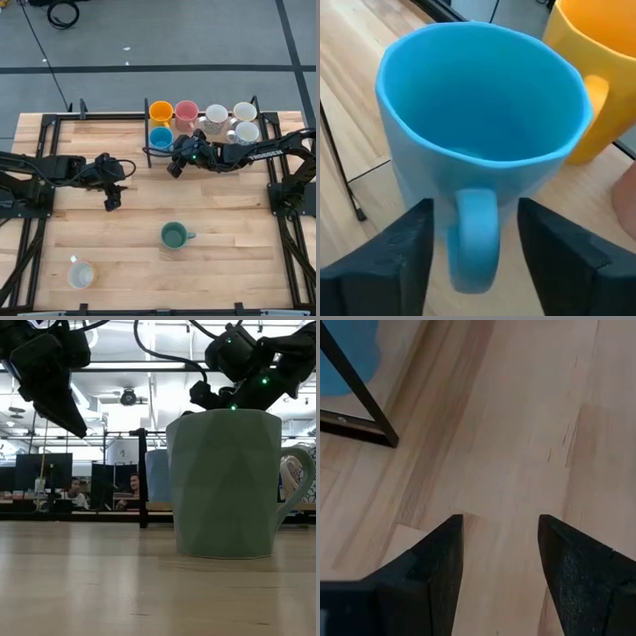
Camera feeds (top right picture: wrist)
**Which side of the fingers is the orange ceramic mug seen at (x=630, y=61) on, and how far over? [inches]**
3.1 inches right

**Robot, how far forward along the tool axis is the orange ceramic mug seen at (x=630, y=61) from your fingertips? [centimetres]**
about 5.3 centimetres

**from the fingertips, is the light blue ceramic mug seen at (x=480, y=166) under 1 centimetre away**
no

